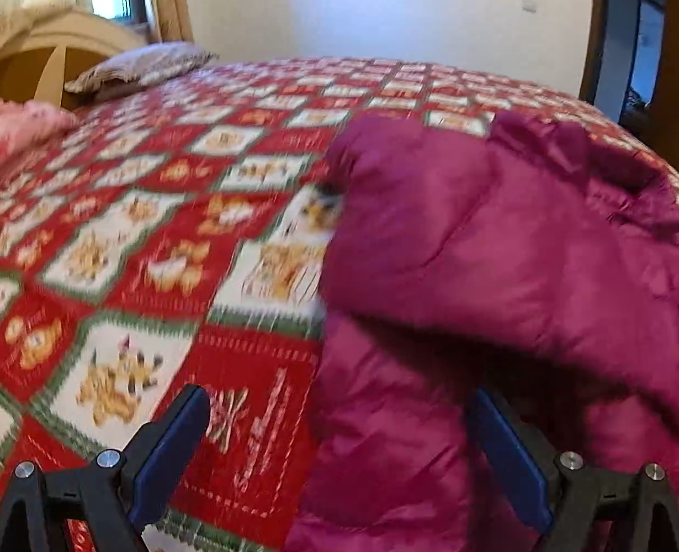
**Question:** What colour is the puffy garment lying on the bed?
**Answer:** Magenta purple

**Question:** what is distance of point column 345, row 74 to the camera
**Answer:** Depth: 0.739 m.

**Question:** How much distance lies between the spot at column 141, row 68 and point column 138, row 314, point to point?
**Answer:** Looks like 1.212 m.

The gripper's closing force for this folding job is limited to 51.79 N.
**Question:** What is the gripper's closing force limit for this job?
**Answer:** 51.79 N

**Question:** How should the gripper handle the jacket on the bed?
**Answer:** Pinch a fold of the fabric gently and lift it slowly so it doesn't snag or tear.

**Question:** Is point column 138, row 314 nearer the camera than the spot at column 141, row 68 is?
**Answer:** yes

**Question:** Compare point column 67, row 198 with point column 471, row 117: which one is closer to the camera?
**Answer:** Closer: point column 67, row 198

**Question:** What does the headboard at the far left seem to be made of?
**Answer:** The headboard seems to be made of wood.

